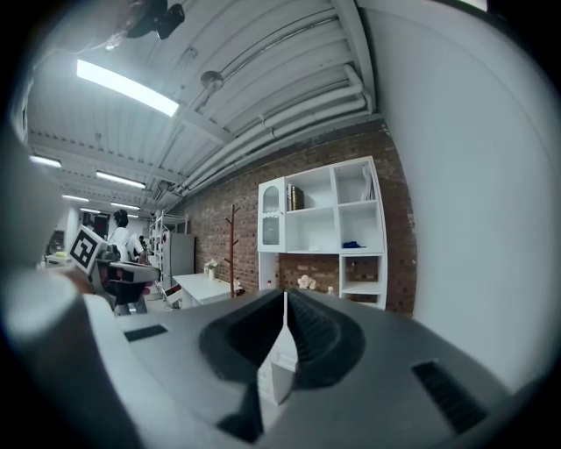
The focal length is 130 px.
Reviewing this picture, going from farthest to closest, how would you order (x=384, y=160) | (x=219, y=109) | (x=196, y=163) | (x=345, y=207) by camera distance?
(x=196, y=163) > (x=219, y=109) > (x=384, y=160) > (x=345, y=207)

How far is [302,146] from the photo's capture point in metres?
1.451

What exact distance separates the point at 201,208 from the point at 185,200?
4.346 feet

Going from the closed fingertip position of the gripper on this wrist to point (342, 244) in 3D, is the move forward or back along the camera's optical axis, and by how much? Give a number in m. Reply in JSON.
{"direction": "forward", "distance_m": 0.781}

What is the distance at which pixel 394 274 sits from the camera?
2.767 ft

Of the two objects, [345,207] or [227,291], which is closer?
[345,207]

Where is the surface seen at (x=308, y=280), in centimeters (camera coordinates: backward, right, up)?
(-103.6, 20.7, -46.8)

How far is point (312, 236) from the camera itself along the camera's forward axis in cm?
118.3

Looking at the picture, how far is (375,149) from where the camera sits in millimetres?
1017

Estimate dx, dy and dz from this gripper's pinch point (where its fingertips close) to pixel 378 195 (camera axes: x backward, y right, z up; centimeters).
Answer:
(-62.3, 60.6, 22.9)

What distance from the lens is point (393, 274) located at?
0.849 metres

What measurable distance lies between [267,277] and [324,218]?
0.766m

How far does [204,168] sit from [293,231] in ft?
6.097

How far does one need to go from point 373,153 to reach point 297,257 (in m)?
1.270

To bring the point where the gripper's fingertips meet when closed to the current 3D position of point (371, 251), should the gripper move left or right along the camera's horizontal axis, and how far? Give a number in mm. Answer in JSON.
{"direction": "right", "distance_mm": 548}

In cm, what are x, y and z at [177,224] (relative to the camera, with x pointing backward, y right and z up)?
(-335.0, -319.5, -3.8)

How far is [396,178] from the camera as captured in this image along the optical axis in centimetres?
90.7

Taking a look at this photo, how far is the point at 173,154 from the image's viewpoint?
1.948 m

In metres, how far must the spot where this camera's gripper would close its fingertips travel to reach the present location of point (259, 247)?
1.100

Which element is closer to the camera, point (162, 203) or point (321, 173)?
point (321, 173)

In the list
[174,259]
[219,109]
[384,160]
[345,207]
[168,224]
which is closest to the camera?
[345,207]

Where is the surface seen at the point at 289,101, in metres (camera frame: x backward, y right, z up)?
(-1.235, 0.068, 1.448)

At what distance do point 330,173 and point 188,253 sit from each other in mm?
2885

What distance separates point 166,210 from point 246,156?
469.4 cm

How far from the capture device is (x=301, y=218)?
1.261 m

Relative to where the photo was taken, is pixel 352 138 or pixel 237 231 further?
pixel 237 231

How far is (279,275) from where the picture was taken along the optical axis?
54.88 inches
